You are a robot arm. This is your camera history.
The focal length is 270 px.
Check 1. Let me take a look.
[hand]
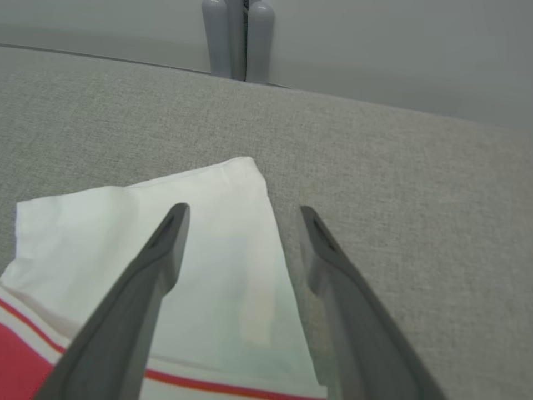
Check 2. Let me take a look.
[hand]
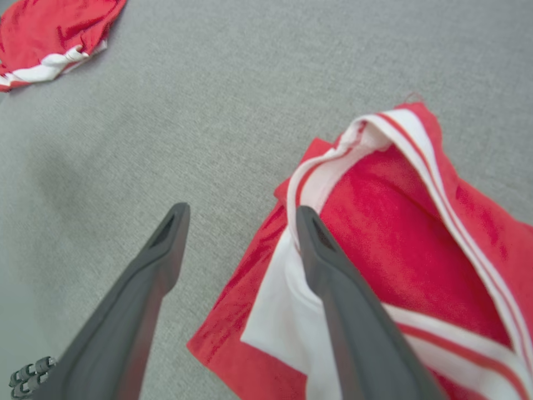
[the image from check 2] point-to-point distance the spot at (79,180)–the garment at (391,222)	25.8 cm
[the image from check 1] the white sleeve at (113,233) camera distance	13.5 cm
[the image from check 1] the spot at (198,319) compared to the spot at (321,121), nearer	the spot at (198,319)
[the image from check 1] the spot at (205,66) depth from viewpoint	50.3 cm
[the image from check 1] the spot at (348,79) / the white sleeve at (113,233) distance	47.2 cm
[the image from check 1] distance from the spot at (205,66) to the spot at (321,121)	40.2 cm
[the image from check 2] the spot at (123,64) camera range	27.5 cm
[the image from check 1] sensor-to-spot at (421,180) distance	17.4 cm
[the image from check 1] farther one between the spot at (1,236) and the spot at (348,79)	the spot at (348,79)
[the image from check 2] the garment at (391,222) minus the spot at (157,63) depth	-13.4 cm
